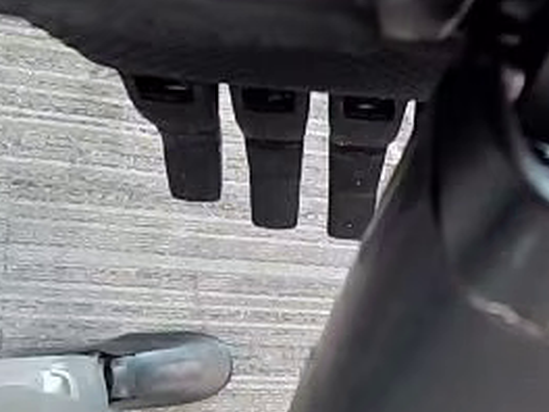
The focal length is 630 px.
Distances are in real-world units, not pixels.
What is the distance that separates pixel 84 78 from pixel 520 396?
25.23 inches

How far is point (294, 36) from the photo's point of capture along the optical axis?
64 millimetres

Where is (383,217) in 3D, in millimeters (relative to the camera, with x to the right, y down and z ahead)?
(12, 1, 66)

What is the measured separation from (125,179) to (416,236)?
603 mm

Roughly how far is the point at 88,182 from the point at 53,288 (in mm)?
104

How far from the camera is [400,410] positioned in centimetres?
6.2

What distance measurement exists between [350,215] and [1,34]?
1.944 ft

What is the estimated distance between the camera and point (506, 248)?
0.170ft

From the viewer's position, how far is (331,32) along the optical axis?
6.2 centimetres

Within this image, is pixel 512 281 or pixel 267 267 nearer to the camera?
pixel 512 281

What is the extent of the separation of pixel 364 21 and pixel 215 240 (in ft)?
1.93

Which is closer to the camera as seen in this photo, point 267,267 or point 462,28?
point 462,28

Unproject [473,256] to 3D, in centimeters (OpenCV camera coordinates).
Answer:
(1.8, 0.4, 5.4)

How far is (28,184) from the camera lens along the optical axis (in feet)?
2.08

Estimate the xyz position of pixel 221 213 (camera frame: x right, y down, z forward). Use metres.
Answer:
(-0.051, 0.008, 0.647)

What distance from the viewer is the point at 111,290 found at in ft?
2.06

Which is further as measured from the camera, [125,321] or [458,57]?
[125,321]

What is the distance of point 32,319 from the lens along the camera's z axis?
0.62m

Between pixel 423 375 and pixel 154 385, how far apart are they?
541 mm

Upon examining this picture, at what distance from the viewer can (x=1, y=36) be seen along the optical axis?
64.7 cm

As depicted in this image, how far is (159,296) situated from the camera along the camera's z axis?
633 mm
